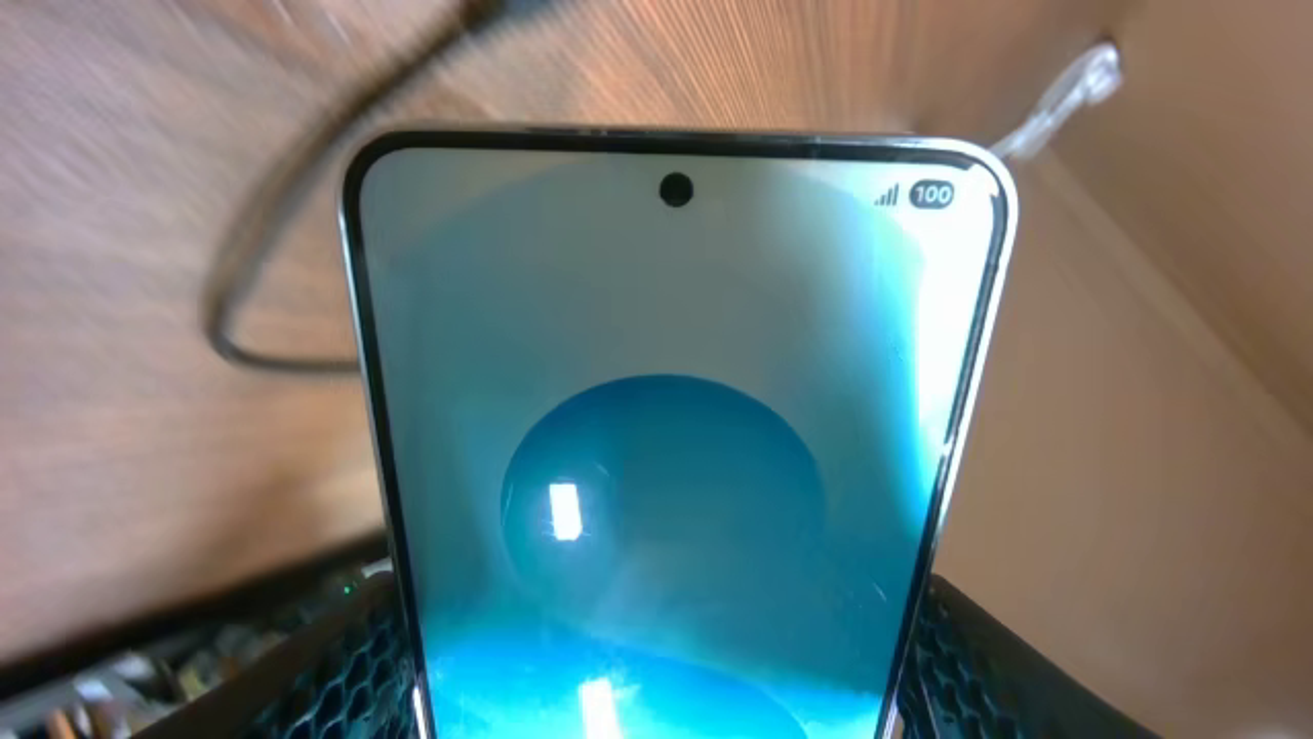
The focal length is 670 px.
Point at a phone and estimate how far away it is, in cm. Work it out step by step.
Position in the image: (678, 310)
Endpoints: (374, 434), (963, 434)
Size in the image = 963 - 374 = 589 px
Physical size ≈ 6.8 cm
Distance = focal length * physical size / size in the image = 670 * 6.8 / 589 = 7.7 cm
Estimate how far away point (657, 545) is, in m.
0.081
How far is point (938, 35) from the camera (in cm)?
33.7
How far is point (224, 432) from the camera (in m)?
0.246
